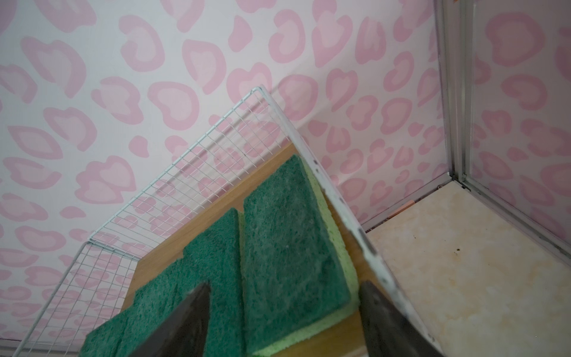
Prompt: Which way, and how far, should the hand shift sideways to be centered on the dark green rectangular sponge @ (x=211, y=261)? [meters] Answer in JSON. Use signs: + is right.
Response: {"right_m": -0.060}

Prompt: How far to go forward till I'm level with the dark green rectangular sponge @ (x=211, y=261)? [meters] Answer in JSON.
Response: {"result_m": 0.061}

